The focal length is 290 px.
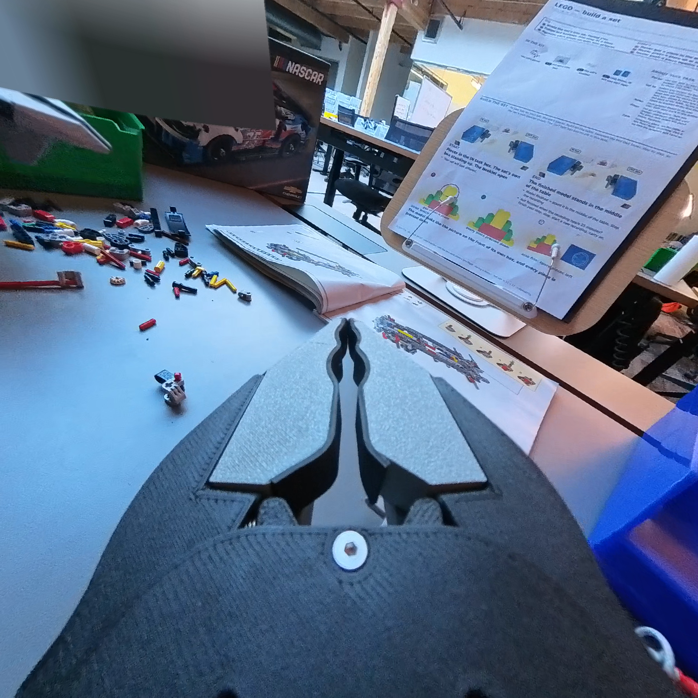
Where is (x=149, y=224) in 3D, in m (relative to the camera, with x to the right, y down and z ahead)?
(-0.277, -0.173, 0.407)

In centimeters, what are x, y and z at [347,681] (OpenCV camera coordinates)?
(0.0, 4.2, 3.7)

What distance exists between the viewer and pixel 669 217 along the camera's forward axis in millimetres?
354

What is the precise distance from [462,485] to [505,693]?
3.1 centimetres

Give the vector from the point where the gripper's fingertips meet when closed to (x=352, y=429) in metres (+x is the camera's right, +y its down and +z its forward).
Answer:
(0.003, 0.081, 0.092)

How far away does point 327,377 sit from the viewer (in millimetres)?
96

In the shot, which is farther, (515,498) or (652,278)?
(652,278)

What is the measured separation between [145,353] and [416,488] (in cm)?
25.9

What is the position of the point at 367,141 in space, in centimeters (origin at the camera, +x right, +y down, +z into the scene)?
(11.9, -133.9, 189.4)

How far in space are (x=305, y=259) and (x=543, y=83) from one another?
42.6 centimetres

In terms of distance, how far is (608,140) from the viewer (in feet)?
1.254

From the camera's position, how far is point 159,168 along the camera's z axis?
615 mm

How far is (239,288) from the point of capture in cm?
36.0

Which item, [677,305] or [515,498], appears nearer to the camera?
[515,498]

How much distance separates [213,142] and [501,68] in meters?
0.548

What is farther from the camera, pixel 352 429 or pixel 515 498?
pixel 352 429

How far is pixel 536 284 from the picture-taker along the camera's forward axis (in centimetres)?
39.4

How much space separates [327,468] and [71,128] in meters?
0.393

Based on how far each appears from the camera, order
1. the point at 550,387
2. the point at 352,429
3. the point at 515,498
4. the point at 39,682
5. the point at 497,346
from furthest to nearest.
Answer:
1. the point at 497,346
2. the point at 550,387
3. the point at 352,429
4. the point at 515,498
5. the point at 39,682

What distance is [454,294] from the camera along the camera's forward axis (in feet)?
1.757

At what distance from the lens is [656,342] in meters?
2.633

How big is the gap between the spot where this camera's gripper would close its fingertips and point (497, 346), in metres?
0.354

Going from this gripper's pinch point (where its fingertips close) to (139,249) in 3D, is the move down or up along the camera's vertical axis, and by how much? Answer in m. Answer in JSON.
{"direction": "up", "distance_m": 0.104}

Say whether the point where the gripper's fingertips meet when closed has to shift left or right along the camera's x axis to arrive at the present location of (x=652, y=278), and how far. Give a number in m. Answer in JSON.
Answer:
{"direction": "right", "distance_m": 1.264}

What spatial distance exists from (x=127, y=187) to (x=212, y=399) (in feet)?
1.391

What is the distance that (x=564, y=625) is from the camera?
42mm

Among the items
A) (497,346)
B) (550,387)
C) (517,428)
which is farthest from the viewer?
(497,346)
